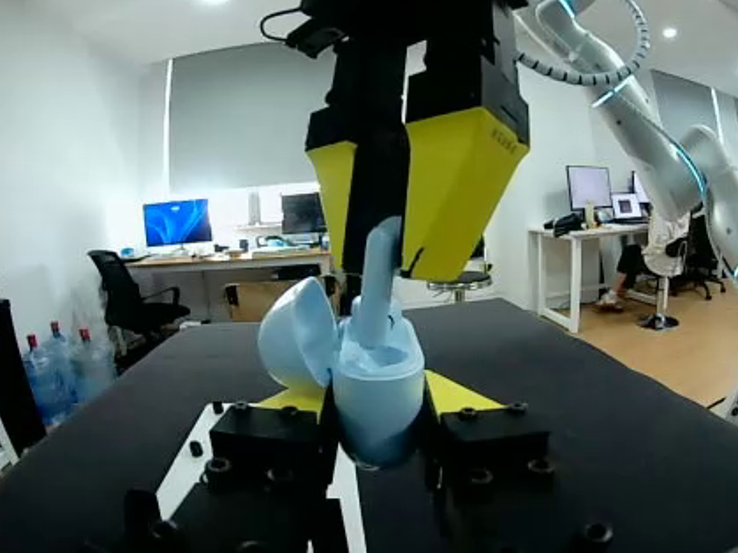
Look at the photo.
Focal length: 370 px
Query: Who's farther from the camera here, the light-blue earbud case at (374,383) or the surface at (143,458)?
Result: The surface at (143,458), it's more distant.
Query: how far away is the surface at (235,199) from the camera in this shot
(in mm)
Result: That's 2797mm.
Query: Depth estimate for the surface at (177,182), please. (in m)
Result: The depth is 2.75m.
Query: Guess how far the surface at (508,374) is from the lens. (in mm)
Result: Depth: 418mm.
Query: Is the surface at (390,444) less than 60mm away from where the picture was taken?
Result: Nope
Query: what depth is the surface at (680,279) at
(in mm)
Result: About 2877mm.
